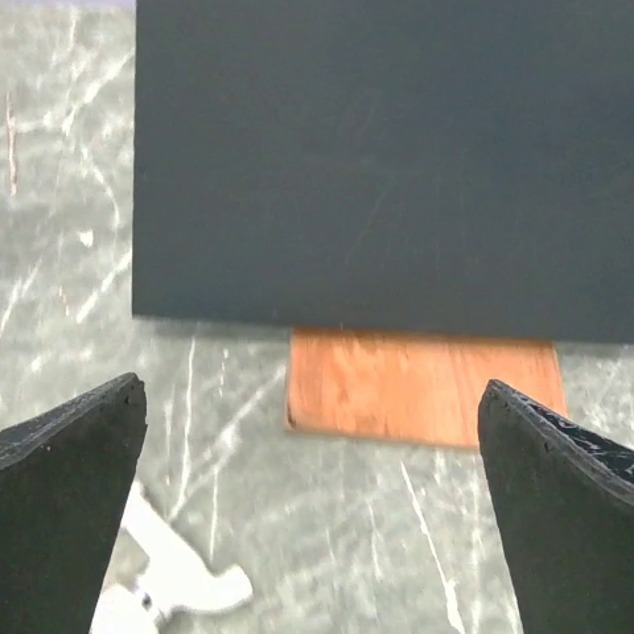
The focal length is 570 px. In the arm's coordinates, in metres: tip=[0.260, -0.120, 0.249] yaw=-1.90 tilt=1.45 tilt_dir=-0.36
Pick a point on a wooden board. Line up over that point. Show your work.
Wooden board: at (387, 386)
Spot straight below the gripper: (213, 549)
Offset right in the picture ≈ 0.110 m
Offset up in the picture ≈ 0.116 m
Picture right, in the arm's axes = (cos(yaw), sin(yaw)) = (cos(-1.90), sin(-1.90)) = (-0.323, -0.946)
Picture up, in the arm's axes = (-sin(yaw), cos(yaw)) = (0.946, -0.323)
Move = offset right × picture right + offset up × picture up = 0.110 × (-0.323, -0.946) + 0.116 × (0.946, -0.323) = (0.074, -0.142) m
Goal = tip + move = (0.260, -0.120) + (0.074, -0.142) = (0.334, -0.262) m
Distance to move = √(0.074² + (-0.142)²) = 0.160 m
Lined up to begin with (within 0.02 m)? 0.160 ≥ 0.02, so no
